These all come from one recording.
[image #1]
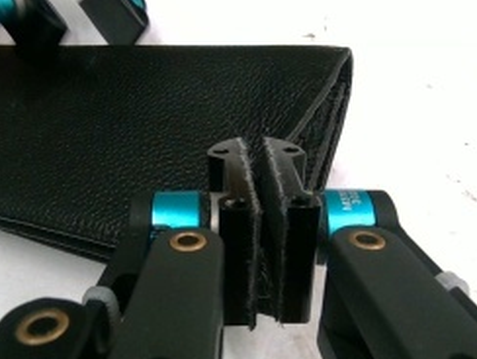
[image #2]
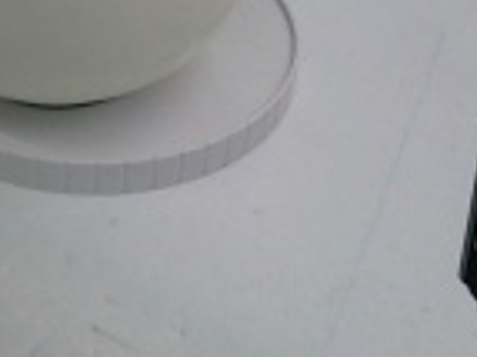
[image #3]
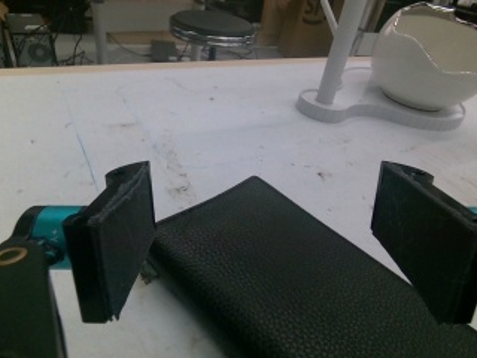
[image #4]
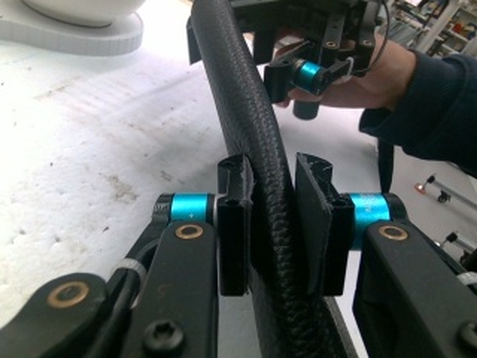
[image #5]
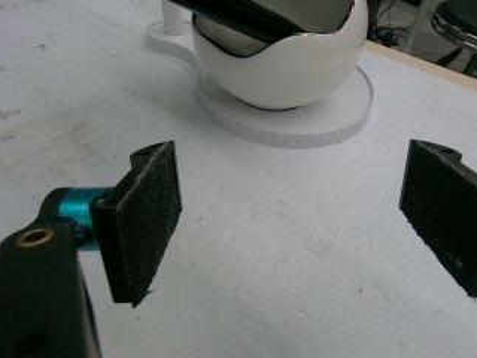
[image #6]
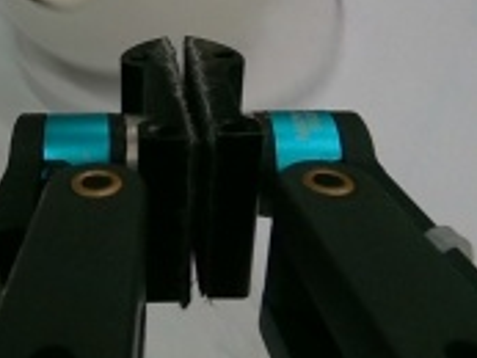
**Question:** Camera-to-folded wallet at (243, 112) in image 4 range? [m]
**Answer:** 0.121 m

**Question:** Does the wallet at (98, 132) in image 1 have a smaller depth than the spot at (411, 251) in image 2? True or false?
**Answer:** True

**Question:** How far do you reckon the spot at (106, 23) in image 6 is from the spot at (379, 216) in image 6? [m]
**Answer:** 0.161 m

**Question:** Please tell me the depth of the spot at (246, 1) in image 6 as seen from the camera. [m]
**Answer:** 0.226 m

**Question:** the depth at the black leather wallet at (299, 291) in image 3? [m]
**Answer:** 0.158 m

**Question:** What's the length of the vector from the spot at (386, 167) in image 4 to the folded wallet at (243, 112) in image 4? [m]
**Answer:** 0.281 m

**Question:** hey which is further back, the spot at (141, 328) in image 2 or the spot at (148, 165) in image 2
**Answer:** The spot at (148, 165) in image 2

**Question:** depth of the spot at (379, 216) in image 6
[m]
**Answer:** 0.073 m

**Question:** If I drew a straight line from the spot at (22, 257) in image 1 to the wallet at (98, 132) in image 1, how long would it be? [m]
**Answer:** 0.056 m

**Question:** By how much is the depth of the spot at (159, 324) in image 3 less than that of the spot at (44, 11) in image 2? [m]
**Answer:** 0.043 m

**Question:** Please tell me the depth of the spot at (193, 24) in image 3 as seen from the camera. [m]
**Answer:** 1.095 m

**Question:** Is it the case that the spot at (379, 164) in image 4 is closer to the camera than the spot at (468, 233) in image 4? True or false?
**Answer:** True

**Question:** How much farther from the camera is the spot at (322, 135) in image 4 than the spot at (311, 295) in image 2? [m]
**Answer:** 0.117 m

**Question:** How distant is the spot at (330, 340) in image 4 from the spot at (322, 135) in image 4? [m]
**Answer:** 0.296 m

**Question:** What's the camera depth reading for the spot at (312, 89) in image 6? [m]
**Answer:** 0.279 m

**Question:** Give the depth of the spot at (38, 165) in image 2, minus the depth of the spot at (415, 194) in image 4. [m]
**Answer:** -1.786 m

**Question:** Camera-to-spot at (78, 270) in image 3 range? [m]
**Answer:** 0.070 m

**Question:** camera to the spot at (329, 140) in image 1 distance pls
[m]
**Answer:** 0.153 m

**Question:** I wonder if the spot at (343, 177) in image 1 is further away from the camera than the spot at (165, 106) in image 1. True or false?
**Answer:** True

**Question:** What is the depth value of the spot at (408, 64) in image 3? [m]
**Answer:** 0.356 m

